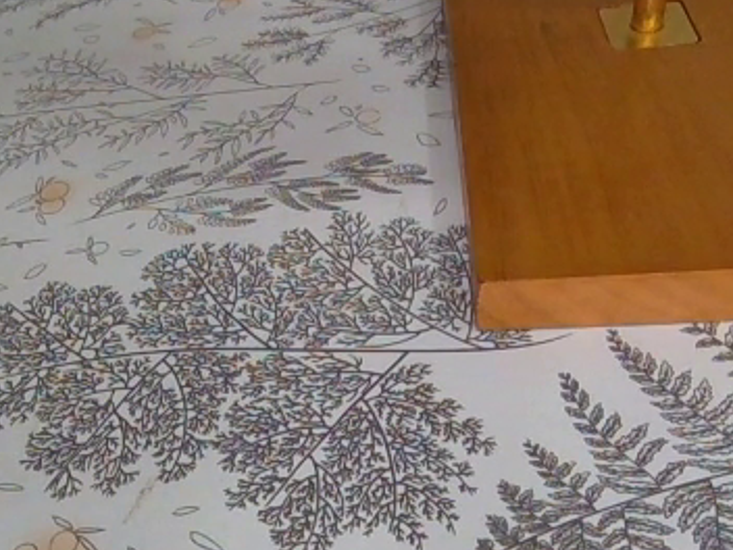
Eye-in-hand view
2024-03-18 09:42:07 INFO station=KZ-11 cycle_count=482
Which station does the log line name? KZ-11
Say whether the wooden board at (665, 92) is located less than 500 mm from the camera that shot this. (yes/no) yes
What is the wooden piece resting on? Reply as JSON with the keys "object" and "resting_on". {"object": "wooden piece", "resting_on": "white surface with a printed plant pattern"}
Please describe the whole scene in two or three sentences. A pale surface is covered in dark line drawings of leafy branches and ferns, with a few small orange berry-like shapes. At the upper right sits a flat brown wooden piece with a paler front edge. A gold-coloured metal fitting with a square plate is on top of it.
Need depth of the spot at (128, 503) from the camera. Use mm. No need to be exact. ~180 mm
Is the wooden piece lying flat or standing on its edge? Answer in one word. Flat
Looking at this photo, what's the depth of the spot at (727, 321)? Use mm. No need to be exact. ~203 mm
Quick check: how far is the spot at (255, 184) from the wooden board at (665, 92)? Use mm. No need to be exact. ~122 mm
